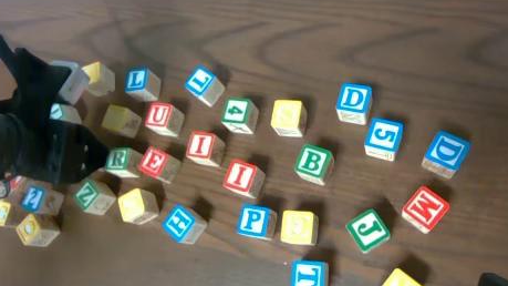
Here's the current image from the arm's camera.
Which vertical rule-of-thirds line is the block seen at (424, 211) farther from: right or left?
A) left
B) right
A

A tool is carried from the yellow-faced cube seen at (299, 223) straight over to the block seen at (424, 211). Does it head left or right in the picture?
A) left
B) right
B

